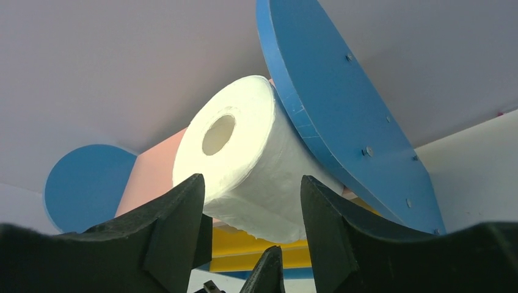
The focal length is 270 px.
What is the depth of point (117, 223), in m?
0.077
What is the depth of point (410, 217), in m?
0.301
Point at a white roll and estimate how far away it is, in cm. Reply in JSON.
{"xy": [242, 146], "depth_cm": 17.2}
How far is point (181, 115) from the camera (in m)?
0.529
